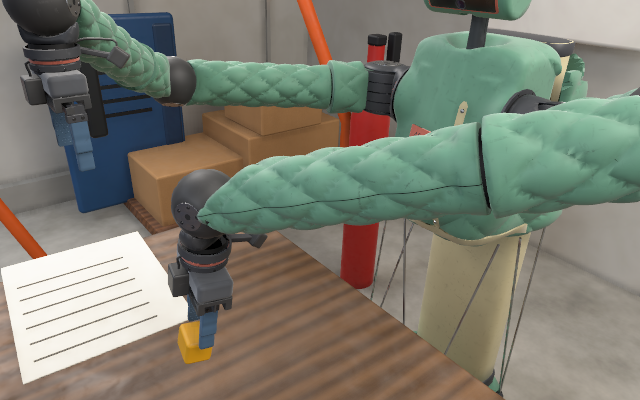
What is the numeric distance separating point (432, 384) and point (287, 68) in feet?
2.565

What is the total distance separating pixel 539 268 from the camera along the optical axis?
2540mm

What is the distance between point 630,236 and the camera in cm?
231.0

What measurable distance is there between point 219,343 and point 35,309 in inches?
14.14

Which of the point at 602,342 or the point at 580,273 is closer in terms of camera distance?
the point at 602,342

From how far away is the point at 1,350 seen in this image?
77.9 cm

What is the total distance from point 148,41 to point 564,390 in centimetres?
264.1

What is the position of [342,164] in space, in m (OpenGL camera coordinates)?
(0.023, 0.036, -0.473)

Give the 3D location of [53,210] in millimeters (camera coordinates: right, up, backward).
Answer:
(-1658, -65, -2917)

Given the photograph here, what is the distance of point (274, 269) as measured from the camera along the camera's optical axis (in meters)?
1.009

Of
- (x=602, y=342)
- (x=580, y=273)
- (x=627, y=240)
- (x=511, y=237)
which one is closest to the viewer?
(x=511, y=237)

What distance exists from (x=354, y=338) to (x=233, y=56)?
3.029 meters

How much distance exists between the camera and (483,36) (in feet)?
3.326

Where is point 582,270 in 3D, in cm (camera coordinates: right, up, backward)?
(142.1, -38.2, -253.8)

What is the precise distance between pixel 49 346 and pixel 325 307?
1.577ft

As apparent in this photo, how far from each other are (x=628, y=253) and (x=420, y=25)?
5.726 ft

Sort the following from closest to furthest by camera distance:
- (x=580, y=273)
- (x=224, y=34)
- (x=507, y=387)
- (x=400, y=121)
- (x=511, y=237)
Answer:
(x=400, y=121)
(x=511, y=237)
(x=507, y=387)
(x=580, y=273)
(x=224, y=34)

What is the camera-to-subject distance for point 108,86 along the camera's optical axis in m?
2.583

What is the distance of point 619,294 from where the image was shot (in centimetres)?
236.1

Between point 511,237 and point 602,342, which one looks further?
point 602,342

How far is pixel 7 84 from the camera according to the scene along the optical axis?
2654 millimetres

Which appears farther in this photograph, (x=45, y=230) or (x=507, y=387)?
(x=45, y=230)

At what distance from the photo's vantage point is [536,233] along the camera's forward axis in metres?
2.700
